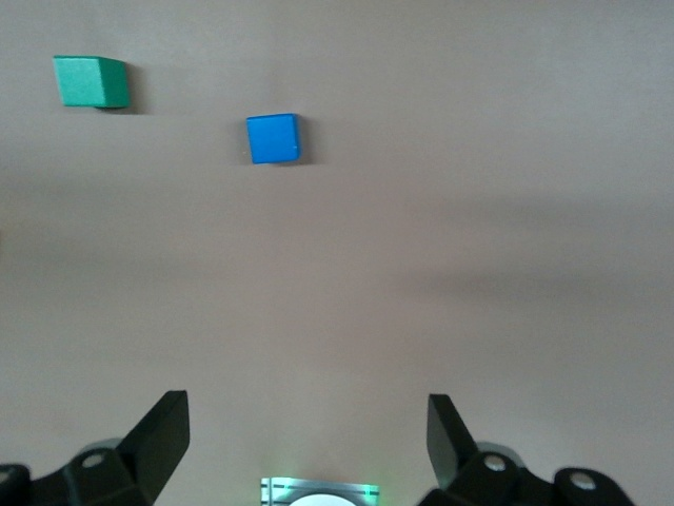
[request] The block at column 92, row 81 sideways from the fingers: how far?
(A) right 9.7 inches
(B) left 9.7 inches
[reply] B
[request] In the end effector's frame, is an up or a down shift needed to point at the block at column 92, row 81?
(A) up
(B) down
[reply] A
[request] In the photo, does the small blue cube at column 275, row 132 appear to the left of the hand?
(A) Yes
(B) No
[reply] A
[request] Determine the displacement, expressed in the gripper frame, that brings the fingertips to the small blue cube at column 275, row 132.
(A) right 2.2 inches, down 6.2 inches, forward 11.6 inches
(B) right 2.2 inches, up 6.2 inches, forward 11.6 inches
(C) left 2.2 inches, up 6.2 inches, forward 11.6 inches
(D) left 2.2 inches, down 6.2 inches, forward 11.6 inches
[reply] C
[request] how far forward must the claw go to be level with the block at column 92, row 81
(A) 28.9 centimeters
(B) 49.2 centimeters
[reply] A
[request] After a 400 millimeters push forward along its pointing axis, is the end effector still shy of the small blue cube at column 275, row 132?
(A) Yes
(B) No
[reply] B
